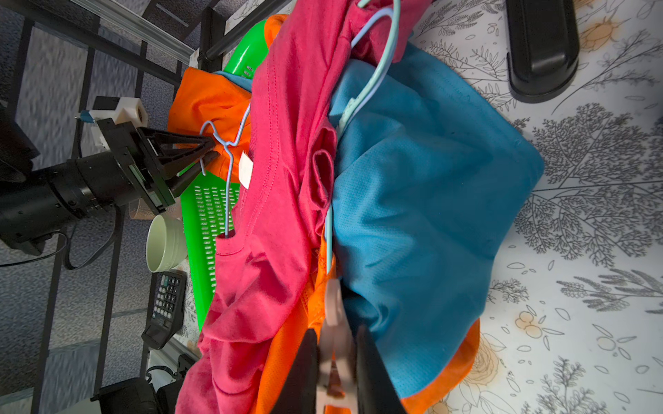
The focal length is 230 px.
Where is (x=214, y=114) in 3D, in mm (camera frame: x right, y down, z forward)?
(-161, -118, 311)

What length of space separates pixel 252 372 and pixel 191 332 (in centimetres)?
44.6

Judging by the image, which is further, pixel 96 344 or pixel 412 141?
pixel 96 344

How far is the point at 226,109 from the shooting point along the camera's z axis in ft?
1.007

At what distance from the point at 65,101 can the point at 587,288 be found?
2.976ft

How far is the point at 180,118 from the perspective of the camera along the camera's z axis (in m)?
0.317

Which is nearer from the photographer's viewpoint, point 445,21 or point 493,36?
point 493,36

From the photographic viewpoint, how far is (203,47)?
0.523m

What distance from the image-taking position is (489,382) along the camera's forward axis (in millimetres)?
188

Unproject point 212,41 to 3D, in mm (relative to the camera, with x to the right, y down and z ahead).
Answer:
(-279, -356, 529)

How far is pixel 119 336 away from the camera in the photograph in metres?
0.587

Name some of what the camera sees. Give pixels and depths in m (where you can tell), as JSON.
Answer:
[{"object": "pale pink clothespin", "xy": [335, 311]}, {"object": "calculator", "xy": [166, 305], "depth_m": 0.528}, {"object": "pale blue wire hanger", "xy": [229, 186]}, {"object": "blue shirt", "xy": [422, 178], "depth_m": 0.156}, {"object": "pink t-shirt", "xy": [276, 186], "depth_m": 0.155}]

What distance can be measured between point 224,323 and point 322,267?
76mm

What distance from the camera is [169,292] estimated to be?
0.537 meters

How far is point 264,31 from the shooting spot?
0.274m

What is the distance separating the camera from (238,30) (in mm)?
469

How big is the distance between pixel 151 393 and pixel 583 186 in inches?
23.40

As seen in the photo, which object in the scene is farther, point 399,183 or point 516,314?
point 516,314
